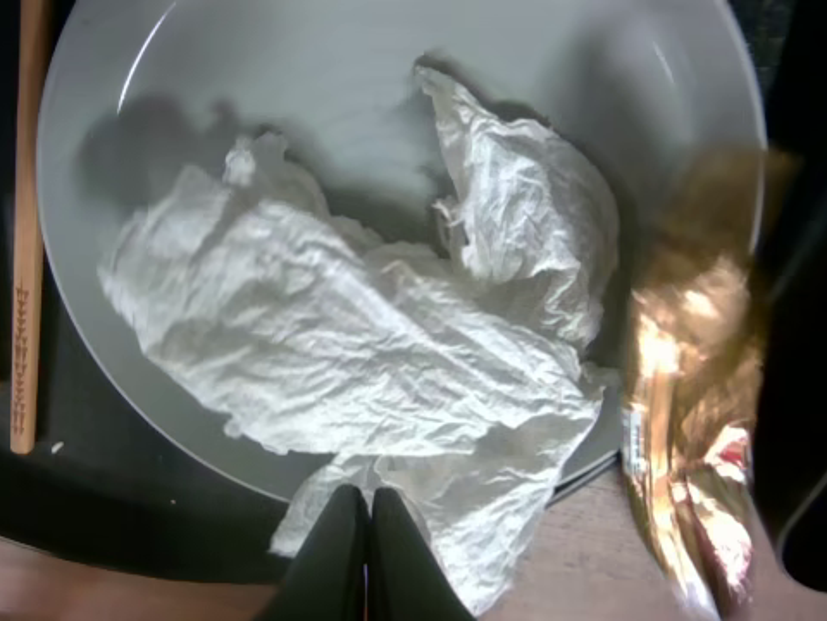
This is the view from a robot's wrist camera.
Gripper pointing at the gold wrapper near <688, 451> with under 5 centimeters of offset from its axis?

nope

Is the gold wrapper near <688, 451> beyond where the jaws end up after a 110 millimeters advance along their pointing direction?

nope

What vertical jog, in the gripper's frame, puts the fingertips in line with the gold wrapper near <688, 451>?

3.6 centimeters down

